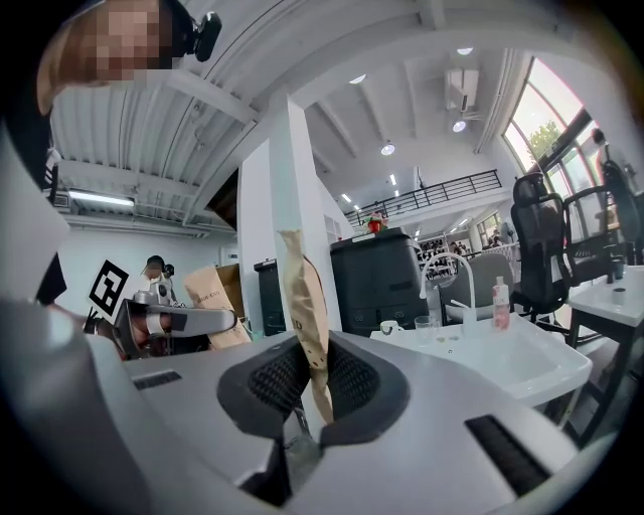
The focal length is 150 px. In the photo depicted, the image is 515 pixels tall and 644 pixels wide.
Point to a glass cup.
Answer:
(424, 324)

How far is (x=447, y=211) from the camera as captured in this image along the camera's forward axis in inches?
166.68

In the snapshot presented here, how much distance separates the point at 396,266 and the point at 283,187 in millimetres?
788

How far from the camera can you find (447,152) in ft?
13.073

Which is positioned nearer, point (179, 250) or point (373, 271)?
point (373, 271)

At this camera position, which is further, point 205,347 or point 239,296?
point 239,296

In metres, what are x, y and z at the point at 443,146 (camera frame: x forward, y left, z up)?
(3.931, -4.495, 3.956)

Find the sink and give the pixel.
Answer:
(502, 357)

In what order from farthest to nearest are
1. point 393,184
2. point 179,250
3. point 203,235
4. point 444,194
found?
point 393,184, point 444,194, point 203,235, point 179,250

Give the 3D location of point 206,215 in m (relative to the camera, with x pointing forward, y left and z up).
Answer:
(2.639, 2.332, 0.789)

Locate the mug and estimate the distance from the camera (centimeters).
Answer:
(388, 328), 57.9 centimeters

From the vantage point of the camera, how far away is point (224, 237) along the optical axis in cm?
389.5

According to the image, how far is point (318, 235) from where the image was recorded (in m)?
0.844

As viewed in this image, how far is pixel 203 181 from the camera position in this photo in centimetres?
182.3

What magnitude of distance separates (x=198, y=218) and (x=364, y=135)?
5.698 meters

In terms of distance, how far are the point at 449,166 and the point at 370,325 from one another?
22.135 ft

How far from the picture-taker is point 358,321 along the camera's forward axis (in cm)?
86.0

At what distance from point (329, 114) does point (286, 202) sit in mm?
4794

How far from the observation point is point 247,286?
1406 mm

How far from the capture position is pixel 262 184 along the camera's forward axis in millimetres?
1857
